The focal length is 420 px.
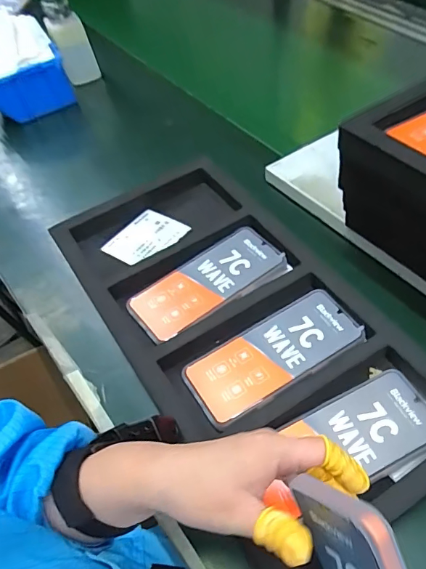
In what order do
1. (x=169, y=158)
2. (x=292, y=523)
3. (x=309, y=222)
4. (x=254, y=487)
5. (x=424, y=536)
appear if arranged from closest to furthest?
(x=292, y=523) → (x=254, y=487) → (x=424, y=536) → (x=309, y=222) → (x=169, y=158)

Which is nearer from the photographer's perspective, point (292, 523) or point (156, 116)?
point (292, 523)

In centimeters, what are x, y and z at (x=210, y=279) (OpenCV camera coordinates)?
(0.1, 0.1, 48.0)

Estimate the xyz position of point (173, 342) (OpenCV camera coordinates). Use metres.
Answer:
(-0.035, 0.061, 0.421)

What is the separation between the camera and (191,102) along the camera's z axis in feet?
2.550

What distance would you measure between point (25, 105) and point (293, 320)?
0.612 meters

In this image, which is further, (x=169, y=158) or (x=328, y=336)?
(x=169, y=158)

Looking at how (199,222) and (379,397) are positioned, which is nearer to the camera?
(379,397)

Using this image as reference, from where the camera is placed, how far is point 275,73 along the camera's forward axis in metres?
0.996

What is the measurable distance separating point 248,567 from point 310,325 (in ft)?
0.738

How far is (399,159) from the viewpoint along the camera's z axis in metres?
0.347

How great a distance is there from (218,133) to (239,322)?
14.94 inches

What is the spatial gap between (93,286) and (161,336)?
9.8cm

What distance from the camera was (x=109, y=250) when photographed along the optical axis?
566mm

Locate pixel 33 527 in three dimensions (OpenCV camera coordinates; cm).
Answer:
(-10.3, 14.1, 23.6)

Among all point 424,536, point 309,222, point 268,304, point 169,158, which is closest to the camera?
point 424,536

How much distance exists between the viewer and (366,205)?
16.85 inches

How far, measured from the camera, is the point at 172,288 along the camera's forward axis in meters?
0.482

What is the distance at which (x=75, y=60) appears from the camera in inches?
33.93

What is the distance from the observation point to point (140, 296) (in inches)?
19.10

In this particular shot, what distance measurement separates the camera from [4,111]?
816 millimetres

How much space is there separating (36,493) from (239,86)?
0.927 metres

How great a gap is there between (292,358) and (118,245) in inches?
11.02
